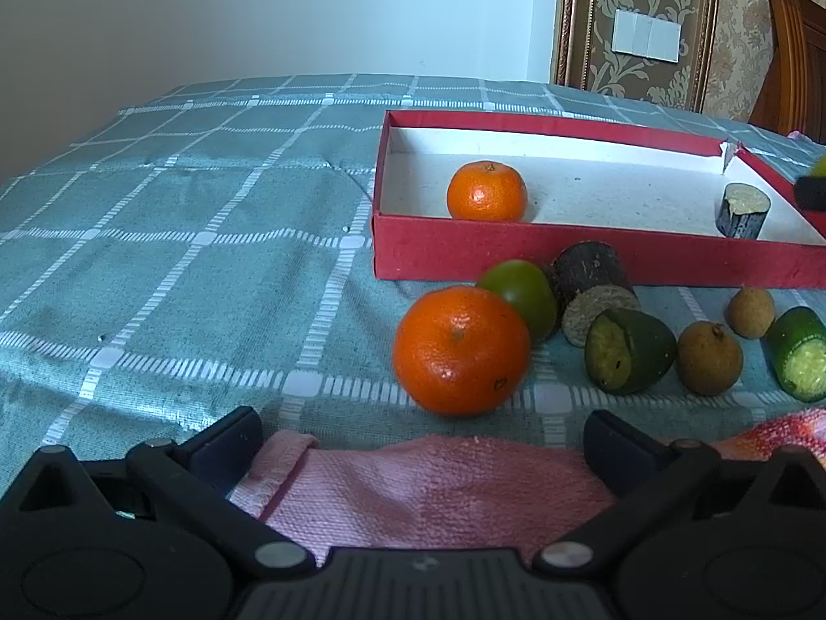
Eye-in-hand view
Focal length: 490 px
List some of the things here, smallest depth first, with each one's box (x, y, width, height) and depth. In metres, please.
- green cucumber piece: [584, 308, 93, 87], 0.158 m
- green lime: [477, 260, 81, 83], 0.178 m
- wood log piece: [553, 241, 87, 106], 0.184 m
- wood log piece: [715, 183, 56, 57], 0.264 m

